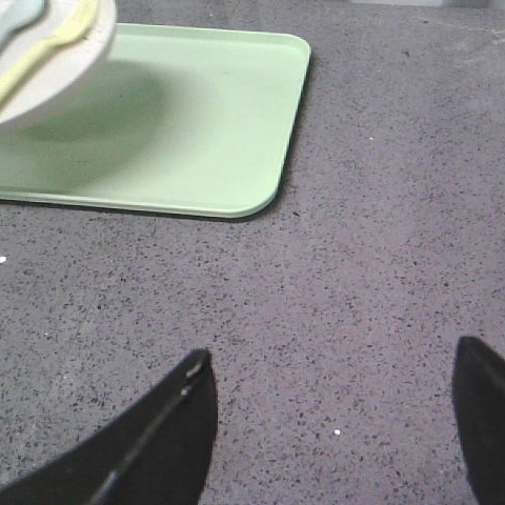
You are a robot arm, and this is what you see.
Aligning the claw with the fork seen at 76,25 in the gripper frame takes 19.1 centimetres left and 8.4 centimetres up.
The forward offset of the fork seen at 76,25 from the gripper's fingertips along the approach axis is 31.4 centimetres.
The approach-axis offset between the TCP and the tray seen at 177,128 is 37.1 centimetres.
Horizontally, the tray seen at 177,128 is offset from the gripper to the left.
